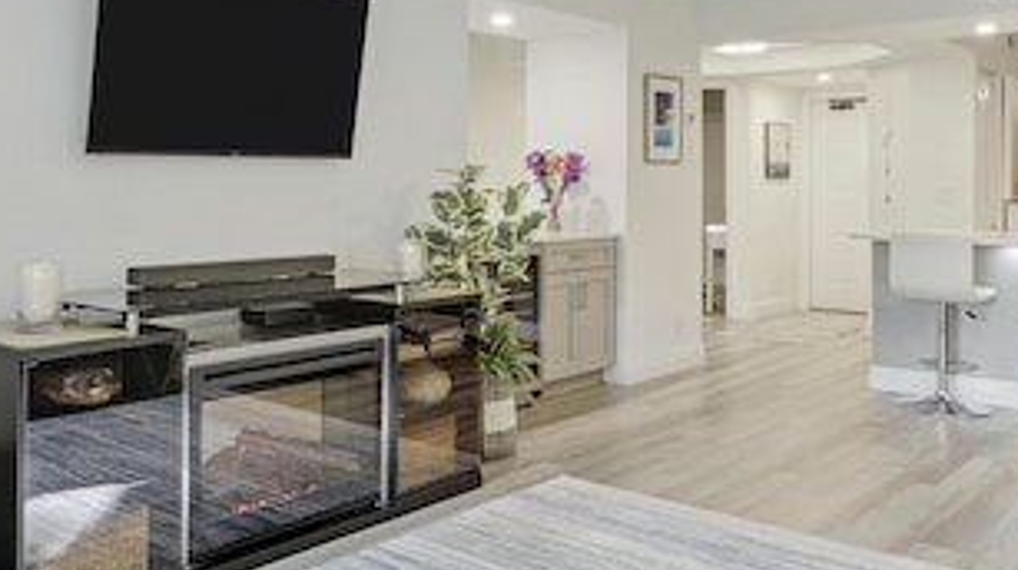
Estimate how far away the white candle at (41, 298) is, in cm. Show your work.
Endpoints: (39, 261), (37, 327)
Physical size ≈ 19.8 cm
Size in pixels = √((39 − 37)² + (327 − 261)²) = 66 px
Focal length ≈ 1040 px
Depth = focal length × physical size ÷ size in pixels = 1040 × 19.8 ÷ 66 = 312.0 cm
